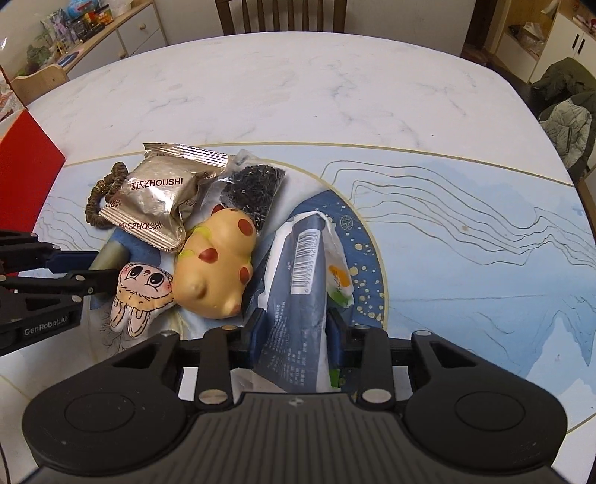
Between the point at (83, 219) and the point at (165, 243), the one more in the foreground is the point at (165, 243).
The distance from the camera to the point at (395, 292) is 7.3 in.
Between the point at (430, 366) and the point at (342, 123), the one lying at greater depth is the point at (342, 123).
Relative to the camera, the point at (459, 299) sits at a depth of 7.0 in.
The Euclidean distance from the point at (342, 123) to the point at (435, 70) measures 8.2 in.
The point at (435, 70) is at a depth of 11.7 in.
In the real scene, the point at (459, 299) and the point at (165, 243) are separated by 8.6 in, point to point.
